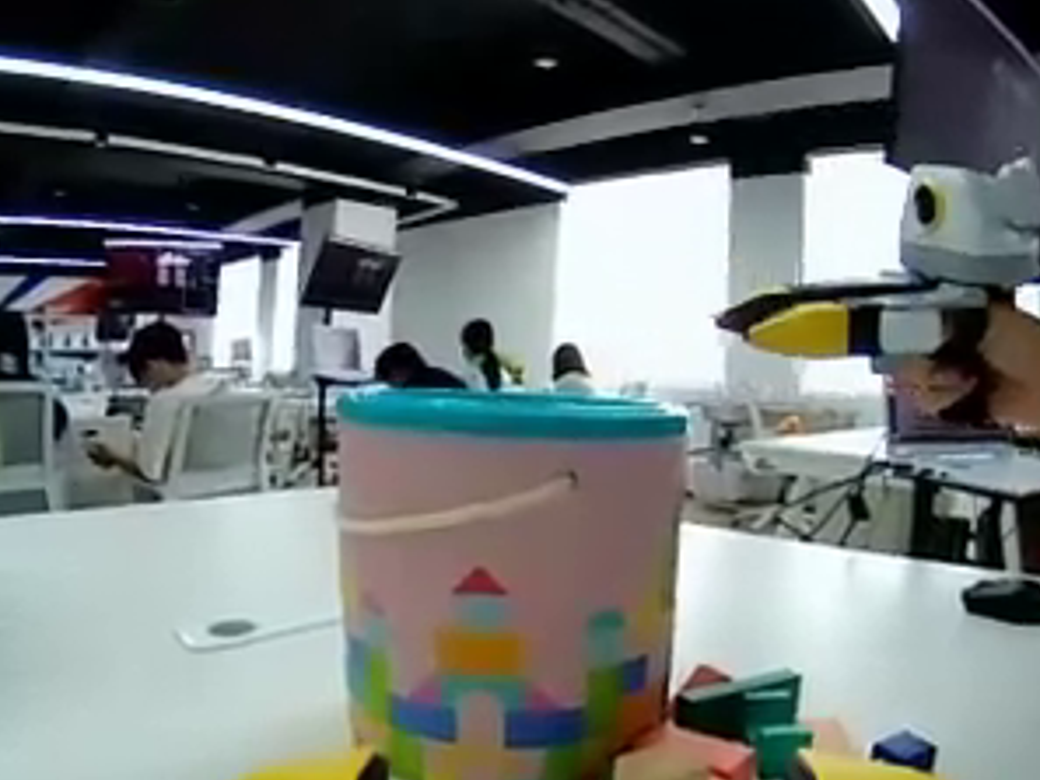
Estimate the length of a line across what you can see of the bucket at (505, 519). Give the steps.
Physical size ≈ 17.2 cm
Opposite edges: (344, 596), (674, 596)
Apparent size = 674 - 344 = 330 px
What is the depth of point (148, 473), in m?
2.347
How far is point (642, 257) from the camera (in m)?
5.542
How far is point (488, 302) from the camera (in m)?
6.246
